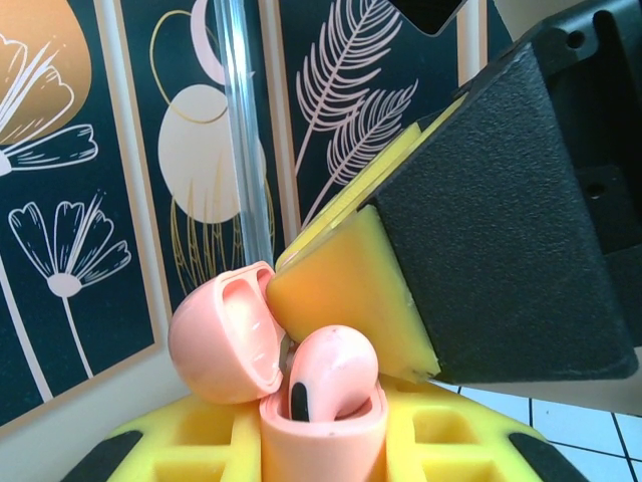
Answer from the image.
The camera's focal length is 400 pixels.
spatial distance the glossy salmon-pink plastic charging case at pixel 226,346 to the matching salmon-pink plastic earbud at pixel 331,367 ... 0.7 inches
estimated depth of the glossy salmon-pink plastic charging case at pixel 226,346 ... 2.7 inches
front-most of the matching salmon-pink plastic earbud at pixel 331,367, pixel 81,68 ... the matching salmon-pink plastic earbud at pixel 331,367
lens-to-pixel 139,391 distance ... 23.7 inches
